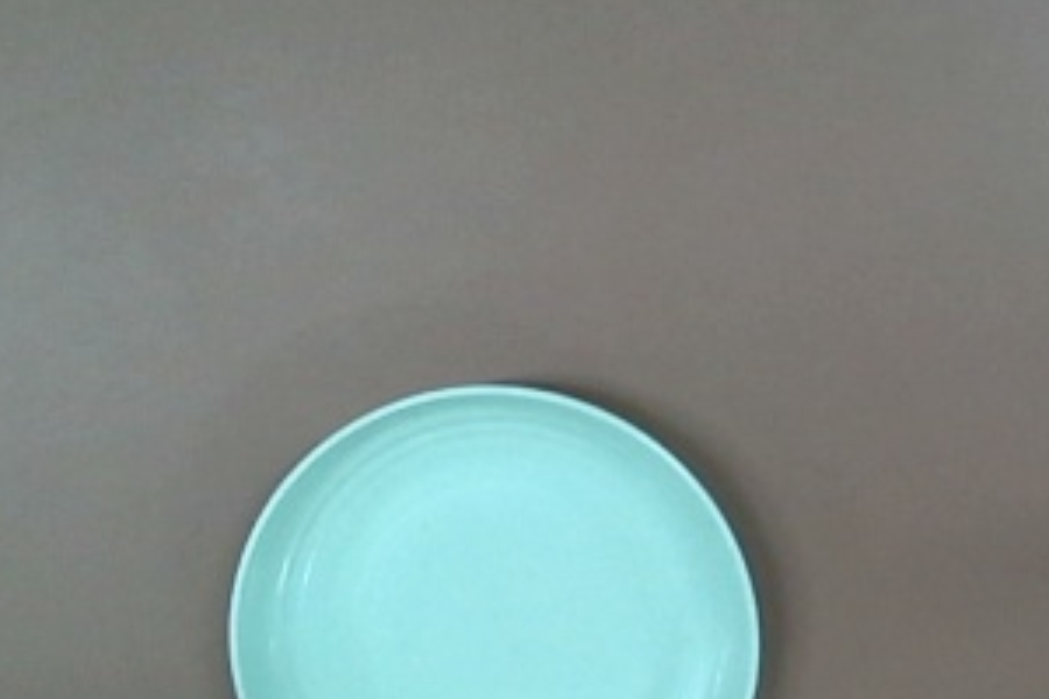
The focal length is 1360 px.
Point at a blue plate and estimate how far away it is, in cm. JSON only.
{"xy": [491, 606], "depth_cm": 52.6}
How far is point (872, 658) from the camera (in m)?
0.533
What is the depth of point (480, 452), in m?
0.514
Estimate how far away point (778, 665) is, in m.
0.533
